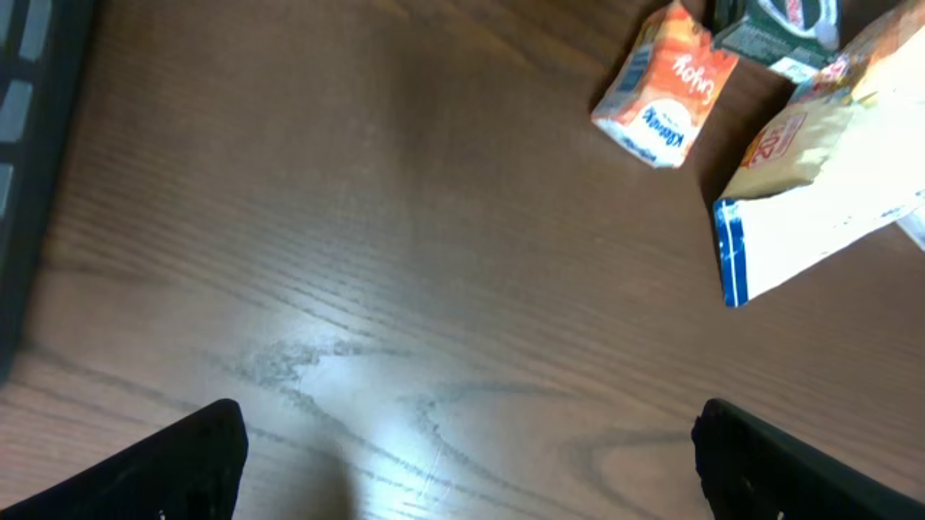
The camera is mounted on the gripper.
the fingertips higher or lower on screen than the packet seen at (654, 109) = lower
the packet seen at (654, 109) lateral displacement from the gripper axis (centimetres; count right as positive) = 10
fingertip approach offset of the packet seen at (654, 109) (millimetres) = 184
